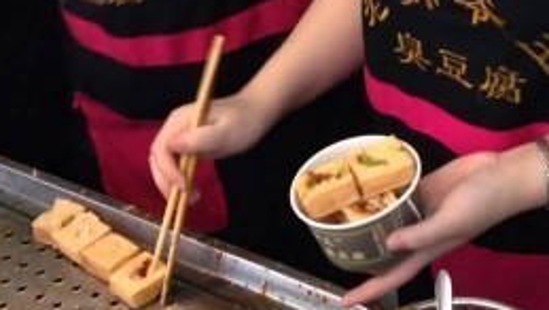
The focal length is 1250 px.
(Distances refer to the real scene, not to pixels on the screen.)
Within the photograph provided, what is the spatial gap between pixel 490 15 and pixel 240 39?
516 mm

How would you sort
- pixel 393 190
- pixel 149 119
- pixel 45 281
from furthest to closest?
pixel 149 119 > pixel 45 281 > pixel 393 190

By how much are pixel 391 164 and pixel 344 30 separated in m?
0.41

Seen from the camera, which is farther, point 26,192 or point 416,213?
point 26,192

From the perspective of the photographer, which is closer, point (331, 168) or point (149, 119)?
point (331, 168)

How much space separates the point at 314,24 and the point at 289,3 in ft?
0.59

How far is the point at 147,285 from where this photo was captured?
4.32ft

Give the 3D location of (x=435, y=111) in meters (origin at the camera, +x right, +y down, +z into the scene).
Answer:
(0.18, -0.05, 1.44)

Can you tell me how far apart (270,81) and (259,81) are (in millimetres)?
14

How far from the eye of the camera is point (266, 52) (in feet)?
5.77

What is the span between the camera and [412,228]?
1.19 m

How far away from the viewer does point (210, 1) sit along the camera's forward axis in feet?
5.56

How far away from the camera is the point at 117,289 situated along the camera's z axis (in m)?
1.33

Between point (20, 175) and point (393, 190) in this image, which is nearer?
point (393, 190)

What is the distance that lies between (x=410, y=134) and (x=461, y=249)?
0.15 m

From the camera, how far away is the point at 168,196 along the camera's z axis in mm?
1387

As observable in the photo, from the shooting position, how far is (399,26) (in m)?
1.40

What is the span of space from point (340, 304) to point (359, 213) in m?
0.12

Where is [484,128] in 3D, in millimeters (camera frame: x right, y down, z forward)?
(230, -29, 1390)

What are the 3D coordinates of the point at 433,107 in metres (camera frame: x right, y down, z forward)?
(0.18, -0.05, 1.44)

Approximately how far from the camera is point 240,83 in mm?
1767

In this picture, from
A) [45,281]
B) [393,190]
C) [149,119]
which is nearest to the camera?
[393,190]

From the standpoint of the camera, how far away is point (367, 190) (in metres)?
1.18
